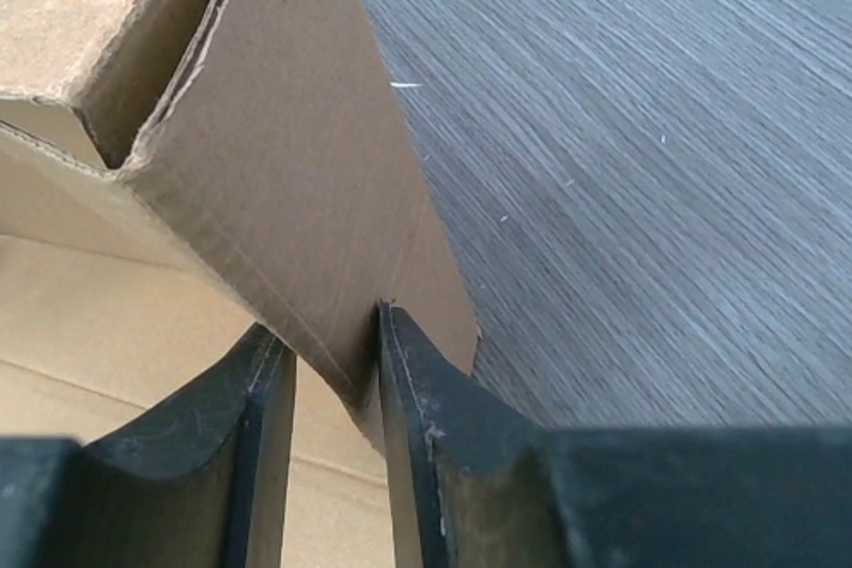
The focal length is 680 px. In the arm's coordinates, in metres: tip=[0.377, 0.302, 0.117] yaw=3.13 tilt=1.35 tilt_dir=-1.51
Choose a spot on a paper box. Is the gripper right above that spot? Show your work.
Paper box: pixel (105, 50)
Where the gripper would land: (332, 314)
Error right in the image ~ 0.003 m
Error up in the image ~ 0.001 m
Image right, in the arm's axes = (cos(yaw), sin(yaw)) = (cos(3.13), sin(3.13)) = (-1.000, 0.012)
Image up, in the arm's axes = (-sin(yaw), cos(yaw)) = (-0.012, -1.000)
Move = error right * image right + error up * image up = 0.003 * (-1.000, 0.012) + 0.001 * (-0.012, -1.000) = (-0.003, -0.001) m
Goal = tip + move = (0.377, 0.302) + (-0.003, -0.001) = (0.374, 0.301) m
Length of the move = sqrt((-0.003)**2 + (-0.001)**2) = 0.003 m
Lined up (within 0.02 m)? 0.003 < 0.02, so yes
